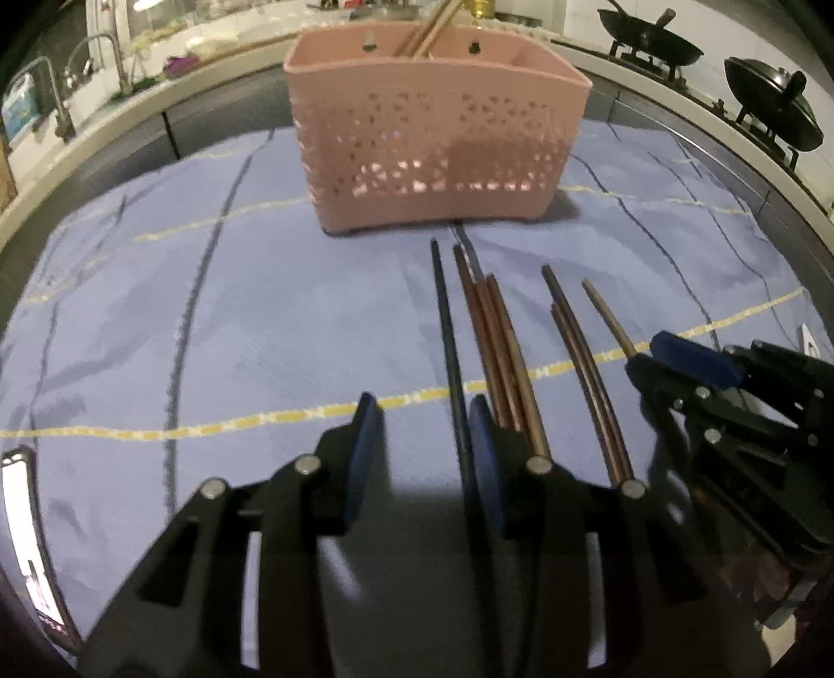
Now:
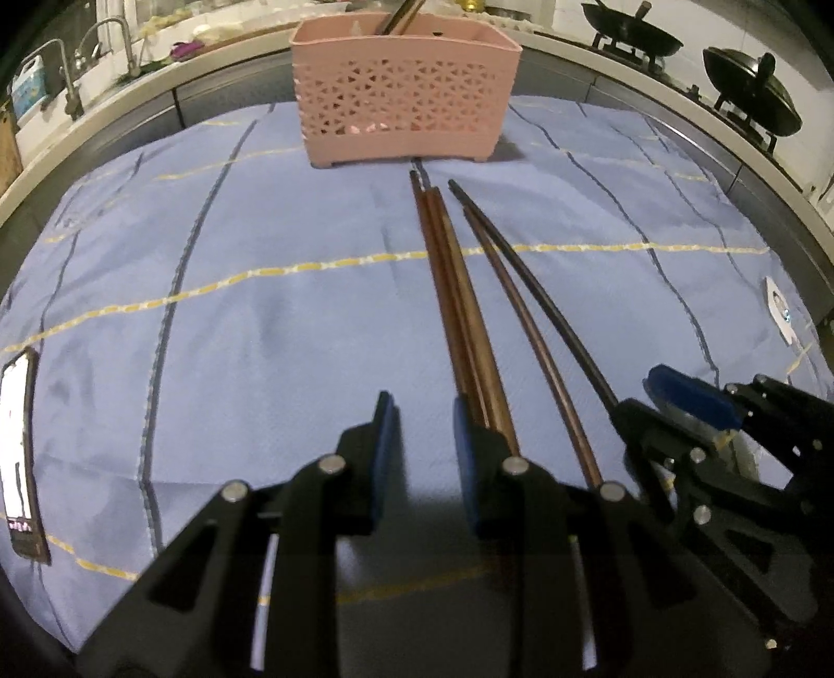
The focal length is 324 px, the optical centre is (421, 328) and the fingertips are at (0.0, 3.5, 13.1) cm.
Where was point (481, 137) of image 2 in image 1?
[536, 195]
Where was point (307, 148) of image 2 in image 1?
[317, 212]
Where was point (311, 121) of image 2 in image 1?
[320, 178]
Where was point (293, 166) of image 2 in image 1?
[299, 229]
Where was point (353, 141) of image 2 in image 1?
[375, 202]
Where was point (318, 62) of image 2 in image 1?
[323, 97]
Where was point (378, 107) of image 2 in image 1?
[405, 156]
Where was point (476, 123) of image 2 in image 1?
[532, 177]
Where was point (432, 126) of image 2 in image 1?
[476, 182]
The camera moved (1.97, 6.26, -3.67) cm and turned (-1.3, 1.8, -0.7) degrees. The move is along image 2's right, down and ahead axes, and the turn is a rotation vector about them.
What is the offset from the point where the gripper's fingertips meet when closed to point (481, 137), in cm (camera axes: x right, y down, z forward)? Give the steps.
Match in image 1: (536, 195)
Lens distortion: too large to triangulate
Estimated depth ≈ 22.0 cm
Right of the camera ≈ 4.7 cm
Down from the camera ≈ -15.0 cm
From the fingertips = (right, down, depth) - fingertips = (4.7, -15.0, 22.0) - (0.0, 3.5, 13.1) = (4.7, -18.5, 8.9) cm
Would closing now pinch that exact spot? no
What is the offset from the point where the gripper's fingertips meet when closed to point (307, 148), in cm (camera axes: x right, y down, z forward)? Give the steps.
Match in image 1: (317, 212)
Lens distortion: too large to triangulate
Estimated depth ≈ 20.4 cm
Right of the camera ≈ -8.5 cm
Down from the camera ≈ -13.4 cm
From the fingertips = (right, down, depth) - fingertips = (-8.5, -13.4, 20.4) - (0.0, 3.5, 13.1) = (-8.5, -16.9, 7.3) cm
Would closing now pinch that exact spot? no
